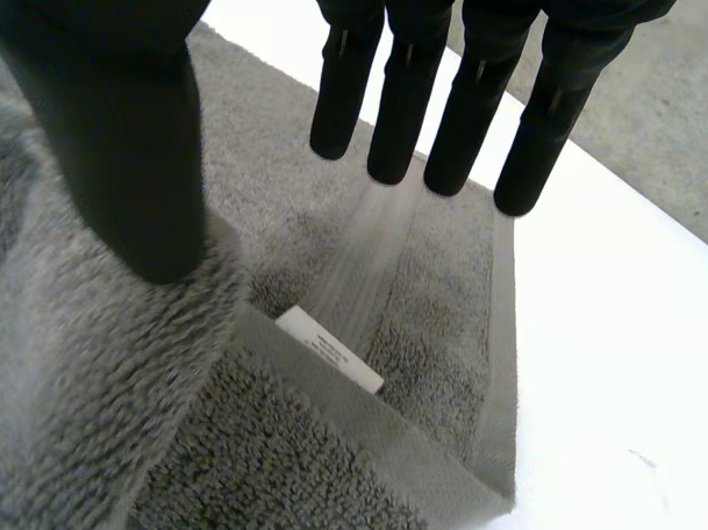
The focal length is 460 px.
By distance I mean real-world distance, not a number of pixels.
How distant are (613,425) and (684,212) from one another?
0.39 m

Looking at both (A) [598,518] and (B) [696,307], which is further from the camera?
(B) [696,307]

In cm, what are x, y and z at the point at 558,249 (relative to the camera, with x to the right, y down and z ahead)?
(14.6, -1.1, 32.9)

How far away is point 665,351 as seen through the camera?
0.984ft

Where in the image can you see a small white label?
(329, 350)

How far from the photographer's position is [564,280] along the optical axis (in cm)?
30.2

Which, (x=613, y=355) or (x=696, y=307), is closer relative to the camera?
(x=613, y=355)

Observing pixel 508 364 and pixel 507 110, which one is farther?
pixel 507 110

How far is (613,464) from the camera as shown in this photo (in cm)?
21.2

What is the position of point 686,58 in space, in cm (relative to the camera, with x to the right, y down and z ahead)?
(33.1, -20.5, 45.6)

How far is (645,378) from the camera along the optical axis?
0.883 ft

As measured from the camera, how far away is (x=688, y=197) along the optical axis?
49.9cm

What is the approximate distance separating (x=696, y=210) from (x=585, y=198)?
173 mm

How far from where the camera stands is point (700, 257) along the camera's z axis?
0.46 metres

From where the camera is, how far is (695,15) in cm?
44.0

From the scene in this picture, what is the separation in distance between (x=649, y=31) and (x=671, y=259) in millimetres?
237

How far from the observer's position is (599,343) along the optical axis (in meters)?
0.27

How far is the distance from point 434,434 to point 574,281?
181 mm
